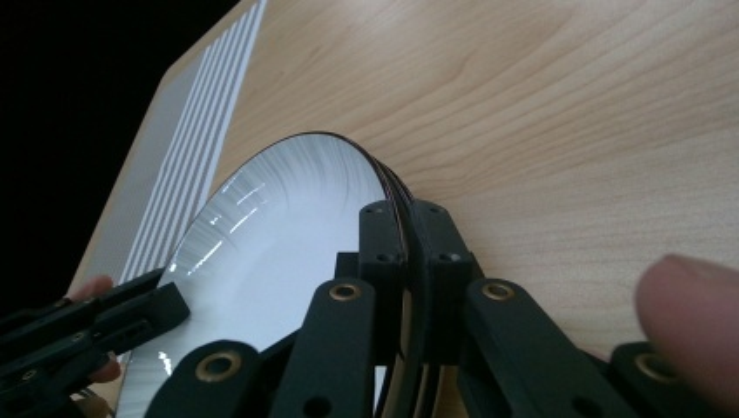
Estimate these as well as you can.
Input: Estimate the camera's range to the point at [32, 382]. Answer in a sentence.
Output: The depth is 16.0 centimetres.
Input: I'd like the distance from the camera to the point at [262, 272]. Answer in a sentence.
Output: The camera is 21.1 centimetres from the point at [262, 272].
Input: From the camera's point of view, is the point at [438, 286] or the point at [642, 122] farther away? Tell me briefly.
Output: Probably the point at [642, 122].
